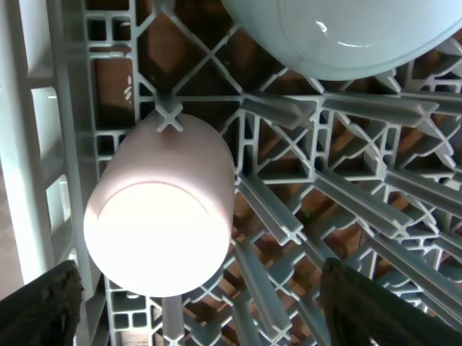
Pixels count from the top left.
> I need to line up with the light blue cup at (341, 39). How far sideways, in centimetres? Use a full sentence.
The TCP must translate sideways to align with the light blue cup at (341, 39), by 5.7 cm right.
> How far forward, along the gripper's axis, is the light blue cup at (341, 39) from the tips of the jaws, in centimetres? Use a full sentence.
The approach depth from the fingertips to the light blue cup at (341, 39) is about 6.0 cm.
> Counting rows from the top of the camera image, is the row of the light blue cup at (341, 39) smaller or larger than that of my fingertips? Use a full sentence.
The row number is smaller for the light blue cup at (341, 39).
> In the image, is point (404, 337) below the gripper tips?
Yes.
